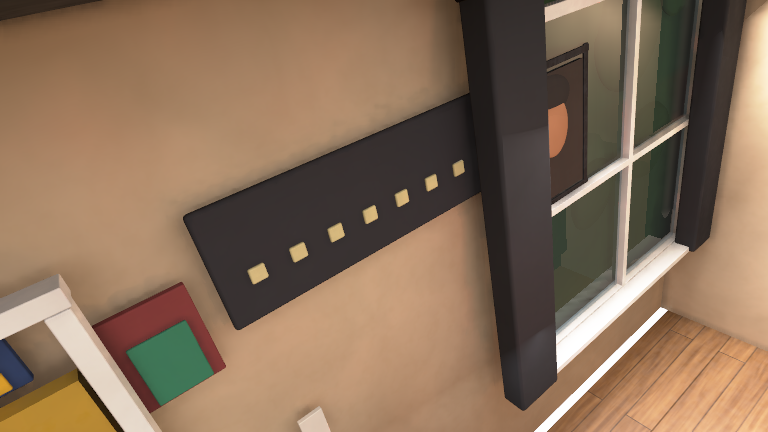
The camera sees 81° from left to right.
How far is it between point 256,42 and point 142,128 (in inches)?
14.01

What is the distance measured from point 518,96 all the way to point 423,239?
0.61 metres

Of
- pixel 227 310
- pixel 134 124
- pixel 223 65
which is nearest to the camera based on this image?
pixel 134 124

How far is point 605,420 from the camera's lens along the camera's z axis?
2.71 metres

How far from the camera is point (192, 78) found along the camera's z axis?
110.7 centimetres

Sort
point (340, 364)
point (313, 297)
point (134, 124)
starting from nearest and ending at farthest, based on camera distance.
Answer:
point (134, 124) < point (313, 297) < point (340, 364)

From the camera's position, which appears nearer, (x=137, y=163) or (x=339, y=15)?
(x=137, y=163)

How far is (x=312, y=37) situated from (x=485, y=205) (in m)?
0.83

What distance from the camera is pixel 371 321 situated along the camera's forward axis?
168.8 centimetres

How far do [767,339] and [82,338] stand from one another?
3633 millimetres

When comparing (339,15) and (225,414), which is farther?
(225,414)

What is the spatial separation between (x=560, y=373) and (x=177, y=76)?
259.9 centimetres

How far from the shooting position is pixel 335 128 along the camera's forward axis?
137.4 cm

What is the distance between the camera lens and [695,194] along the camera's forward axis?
2.63 m

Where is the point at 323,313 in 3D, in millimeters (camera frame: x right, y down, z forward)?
(-207, 333, 1546)

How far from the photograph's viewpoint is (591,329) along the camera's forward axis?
2.38 meters

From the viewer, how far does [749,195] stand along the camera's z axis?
2585 millimetres

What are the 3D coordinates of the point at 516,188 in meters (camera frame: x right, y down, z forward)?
(0.463, -0.096, 1.581)

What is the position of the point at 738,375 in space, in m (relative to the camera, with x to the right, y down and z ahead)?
(2.181, 0.981, 2.783)

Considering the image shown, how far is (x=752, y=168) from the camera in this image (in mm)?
2515

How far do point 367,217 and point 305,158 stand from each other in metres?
0.27

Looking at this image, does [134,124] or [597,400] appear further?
[597,400]

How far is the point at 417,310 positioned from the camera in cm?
182.0
